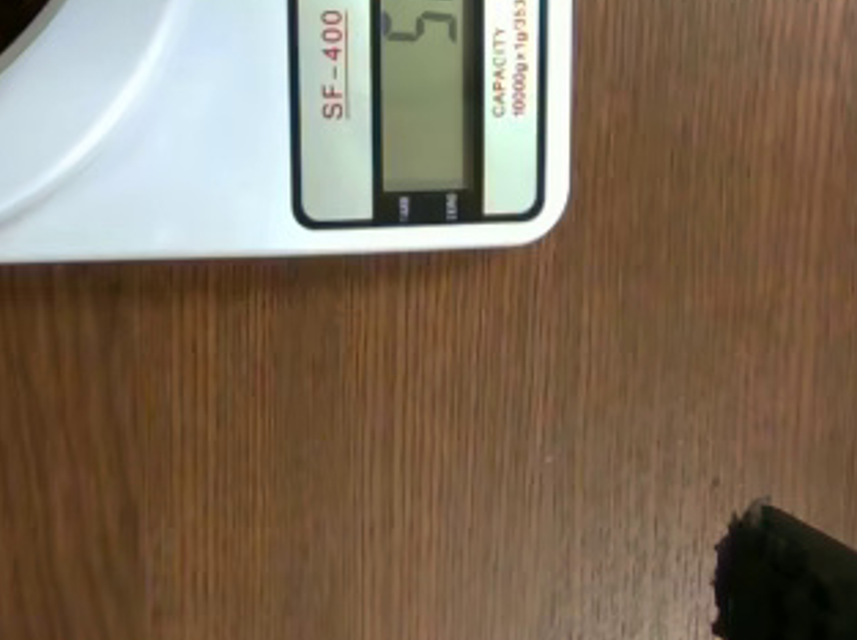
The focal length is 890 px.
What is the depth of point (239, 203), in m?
0.187
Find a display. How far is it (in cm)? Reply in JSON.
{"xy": [425, 154], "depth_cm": 19.2}
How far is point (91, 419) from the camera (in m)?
0.215
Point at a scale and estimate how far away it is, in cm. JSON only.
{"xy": [280, 94], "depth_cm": 18.5}
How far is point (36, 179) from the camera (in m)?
0.170
